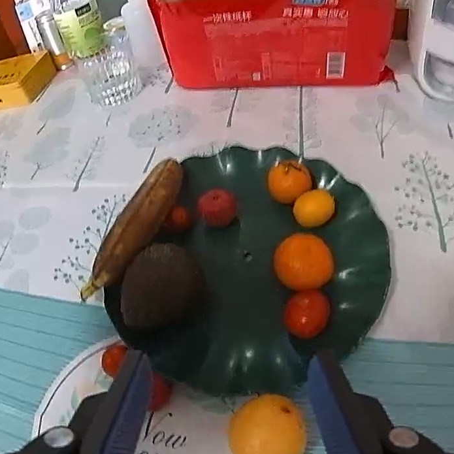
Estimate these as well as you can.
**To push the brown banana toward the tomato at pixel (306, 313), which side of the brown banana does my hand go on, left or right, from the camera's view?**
Left.

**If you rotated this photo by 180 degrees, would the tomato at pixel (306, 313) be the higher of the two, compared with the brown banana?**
Yes.

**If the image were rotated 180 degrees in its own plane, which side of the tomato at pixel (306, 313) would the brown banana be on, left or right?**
Right.

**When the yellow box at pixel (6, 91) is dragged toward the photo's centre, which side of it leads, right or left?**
Right.

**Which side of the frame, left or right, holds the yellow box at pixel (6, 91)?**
Left.

